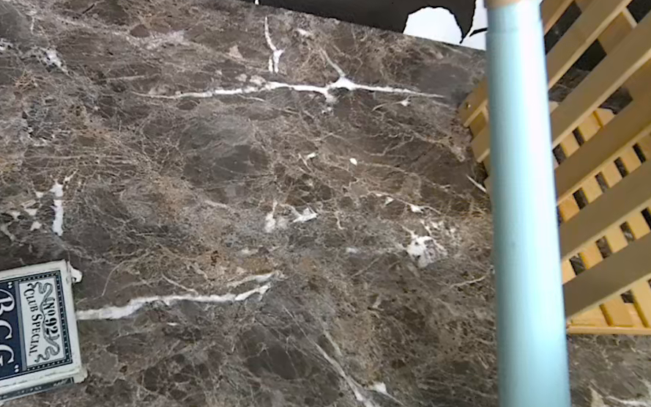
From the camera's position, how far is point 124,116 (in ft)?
1.190

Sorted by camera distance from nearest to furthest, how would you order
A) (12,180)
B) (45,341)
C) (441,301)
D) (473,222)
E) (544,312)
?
(544,312) → (45,341) → (12,180) → (441,301) → (473,222)

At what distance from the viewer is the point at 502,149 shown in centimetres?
19.1

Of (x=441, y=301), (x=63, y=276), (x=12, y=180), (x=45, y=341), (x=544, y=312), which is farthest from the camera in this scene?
(x=441, y=301)

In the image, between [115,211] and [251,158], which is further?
[251,158]

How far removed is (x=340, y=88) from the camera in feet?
1.521

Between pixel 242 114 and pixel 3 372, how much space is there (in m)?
0.252

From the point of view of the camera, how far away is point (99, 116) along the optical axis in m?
0.354

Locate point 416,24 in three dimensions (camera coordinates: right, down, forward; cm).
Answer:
(8.9, -17.4, 55.0)

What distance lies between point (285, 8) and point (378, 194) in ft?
0.722

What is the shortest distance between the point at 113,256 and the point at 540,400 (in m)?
0.243

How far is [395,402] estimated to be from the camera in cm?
31.9

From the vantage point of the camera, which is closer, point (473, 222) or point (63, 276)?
point (63, 276)

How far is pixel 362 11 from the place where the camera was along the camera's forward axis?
52.7 centimetres

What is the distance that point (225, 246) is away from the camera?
1.097ft

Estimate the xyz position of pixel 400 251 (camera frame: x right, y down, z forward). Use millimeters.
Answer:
(53, 34, 386)

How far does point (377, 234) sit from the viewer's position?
0.387 m

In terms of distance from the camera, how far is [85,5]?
1.347 feet

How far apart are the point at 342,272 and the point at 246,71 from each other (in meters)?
0.191

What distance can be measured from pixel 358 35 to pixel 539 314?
1.202 ft

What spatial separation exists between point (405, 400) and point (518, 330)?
0.440 ft

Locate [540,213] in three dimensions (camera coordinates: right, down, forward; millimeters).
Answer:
(76, 4, 197)
